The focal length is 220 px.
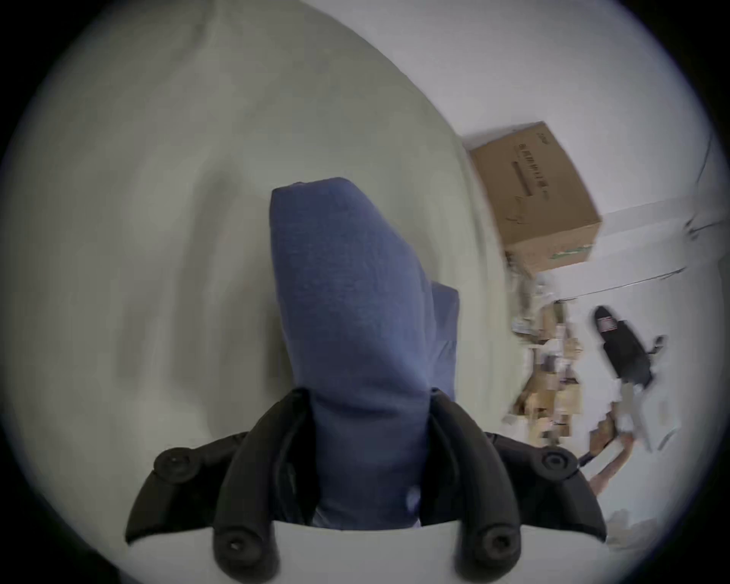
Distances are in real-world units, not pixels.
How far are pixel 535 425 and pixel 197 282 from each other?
2.06 m

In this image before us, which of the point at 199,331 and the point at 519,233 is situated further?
the point at 519,233

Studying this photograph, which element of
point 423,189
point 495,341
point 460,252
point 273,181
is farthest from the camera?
point 495,341

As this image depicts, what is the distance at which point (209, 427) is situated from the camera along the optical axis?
8.1 centimetres

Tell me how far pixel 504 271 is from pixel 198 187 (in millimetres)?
886

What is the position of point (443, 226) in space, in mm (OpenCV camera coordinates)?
(128, -108, 328)

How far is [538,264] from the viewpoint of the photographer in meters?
0.91

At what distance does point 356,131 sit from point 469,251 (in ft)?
1.02

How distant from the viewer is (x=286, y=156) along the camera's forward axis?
14.4cm

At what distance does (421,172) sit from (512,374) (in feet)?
2.13

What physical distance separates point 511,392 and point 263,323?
2.439 ft

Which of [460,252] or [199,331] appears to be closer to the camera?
[199,331]

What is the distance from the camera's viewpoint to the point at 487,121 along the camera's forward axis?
2.346 ft

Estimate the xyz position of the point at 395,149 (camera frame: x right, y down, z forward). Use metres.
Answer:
(0.046, -0.217, 0.277)

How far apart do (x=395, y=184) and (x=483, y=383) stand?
0.37 metres

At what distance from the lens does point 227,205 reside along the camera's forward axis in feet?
0.36

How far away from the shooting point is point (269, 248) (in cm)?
12.6

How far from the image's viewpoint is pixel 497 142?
813mm

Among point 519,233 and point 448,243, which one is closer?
point 448,243

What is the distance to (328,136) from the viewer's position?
181 mm

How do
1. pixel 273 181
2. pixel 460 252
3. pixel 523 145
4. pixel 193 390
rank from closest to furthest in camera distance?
pixel 193 390 → pixel 273 181 → pixel 460 252 → pixel 523 145

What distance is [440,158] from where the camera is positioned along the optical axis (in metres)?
0.44

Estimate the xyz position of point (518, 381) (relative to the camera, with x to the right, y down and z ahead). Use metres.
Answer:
(0.580, 0.335, 0.644)
